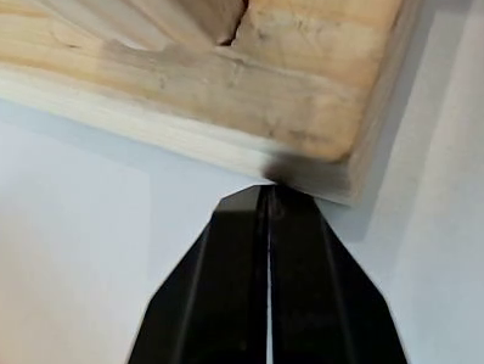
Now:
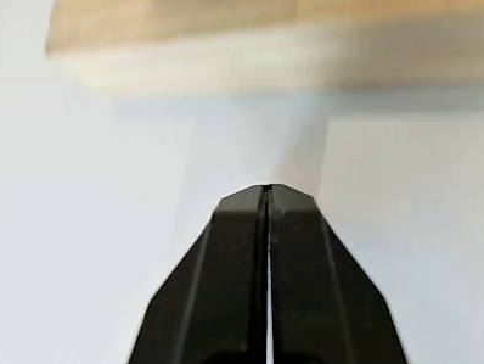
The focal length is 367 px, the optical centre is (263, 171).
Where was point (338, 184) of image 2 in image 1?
hidden
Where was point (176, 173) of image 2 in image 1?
[66, 218]
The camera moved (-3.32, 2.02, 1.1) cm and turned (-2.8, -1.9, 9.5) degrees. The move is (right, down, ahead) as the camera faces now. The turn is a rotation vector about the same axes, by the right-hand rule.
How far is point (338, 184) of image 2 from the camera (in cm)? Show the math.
In image 1: hidden, so can't triangulate
Estimated depth ≈ 10.0 cm
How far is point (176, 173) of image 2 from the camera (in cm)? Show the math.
In image 1: (66, 218)
Lens distortion: small
Corrected for the turn = (66, 218) rotated by (2.8, 1.9, -9.5) degrees = (91, 229)
Parallax in x = 91 − 176 = -85 px
Pixels from centre = 91 − 263 = -172 px
Depth = (focal length × move right − pixels from centre × move ahead) / parallax = (367 × (-3.32) − (-172) × 1.1) / (-85) = (-1218.44 − (-189.2)) / (-85) = -1029.24 / (-85) = 12.1 cm
